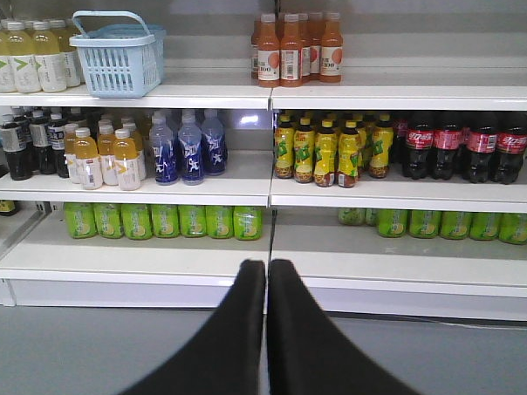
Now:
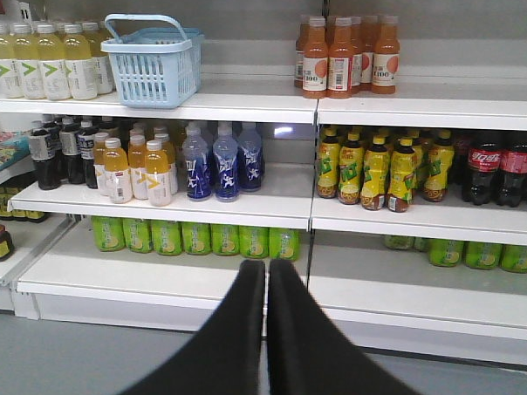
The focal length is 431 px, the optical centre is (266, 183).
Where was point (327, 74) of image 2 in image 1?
[279, 65]
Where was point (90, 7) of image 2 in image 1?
[54, 6]
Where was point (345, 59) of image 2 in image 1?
[295, 51]
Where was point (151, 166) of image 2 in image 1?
[120, 152]
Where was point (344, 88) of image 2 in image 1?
[295, 77]
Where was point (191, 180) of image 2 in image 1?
[158, 166]
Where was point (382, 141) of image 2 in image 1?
[330, 124]
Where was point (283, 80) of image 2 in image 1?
[240, 72]
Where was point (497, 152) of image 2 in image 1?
[430, 131]
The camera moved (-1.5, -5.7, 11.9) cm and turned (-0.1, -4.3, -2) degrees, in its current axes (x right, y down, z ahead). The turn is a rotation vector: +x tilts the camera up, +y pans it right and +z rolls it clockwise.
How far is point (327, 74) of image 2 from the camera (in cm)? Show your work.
Same point in image 1: (279, 65)
Lens distortion: small
Corrected for the turn = (279, 65) rotated by (0.1, 4.3, 2) degrees = (316, 65)
Parallax in x = 316 - 327 = -11 px
Pixels from centre = 316 - 266 = 50 px
Depth = (focal length * move right - pixels from centre * move ahead) / parallax = (431 * (-1.5) - 50 * 11.9) / (-11) = (-646.5 - 595) / (-11) = -1241.5 / (-11) = 112.9 cm
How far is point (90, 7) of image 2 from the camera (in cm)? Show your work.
Same point in image 1: (54, 6)
Lens distortion: small
Corrected for the turn = (54, 6) rotated by (0.1, 4.3, 2) degrees = (99, 4)
Parallax in x = 99 - 90 = 9 px, too small to triangulate
Depth by eye ≈ 137.0 cm
